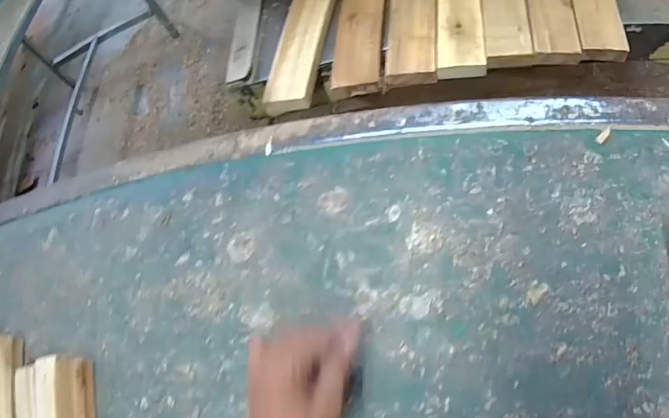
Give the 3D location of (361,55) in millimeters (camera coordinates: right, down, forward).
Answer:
(23, -183, 561)

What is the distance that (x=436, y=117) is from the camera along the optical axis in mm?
521

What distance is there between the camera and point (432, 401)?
40.0cm

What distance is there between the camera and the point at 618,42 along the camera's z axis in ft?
1.56

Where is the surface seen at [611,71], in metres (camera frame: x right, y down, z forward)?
(0.808, -0.464, 1.284)

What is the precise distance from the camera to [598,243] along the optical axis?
1.342ft

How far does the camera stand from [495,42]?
0.52 metres

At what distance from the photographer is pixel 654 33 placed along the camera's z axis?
52.0cm

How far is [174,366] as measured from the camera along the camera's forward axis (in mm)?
488

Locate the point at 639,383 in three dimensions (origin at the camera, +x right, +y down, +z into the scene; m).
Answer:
(0.266, 0.152, 0.346)

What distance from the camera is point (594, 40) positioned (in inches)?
19.01

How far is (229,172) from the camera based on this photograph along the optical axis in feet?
1.85

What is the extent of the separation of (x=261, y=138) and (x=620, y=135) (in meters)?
0.40
